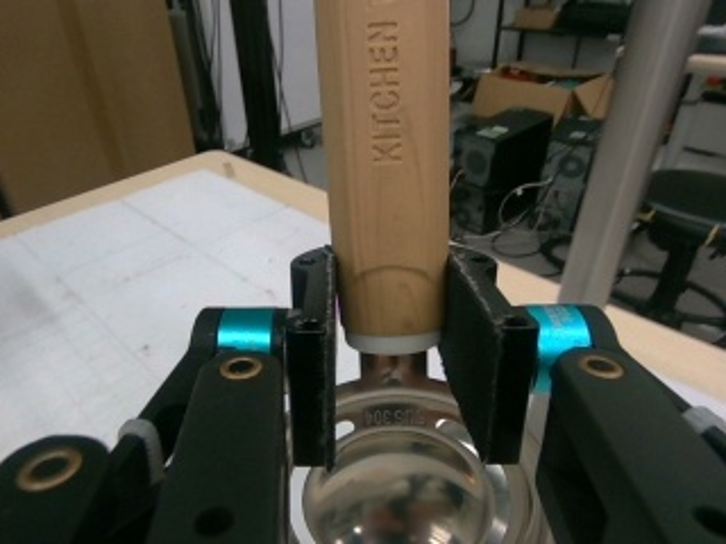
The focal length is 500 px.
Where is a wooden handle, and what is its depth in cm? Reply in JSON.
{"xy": [382, 37], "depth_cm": 9.1}
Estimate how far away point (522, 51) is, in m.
2.997
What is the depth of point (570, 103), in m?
2.203
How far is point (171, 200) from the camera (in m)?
0.643
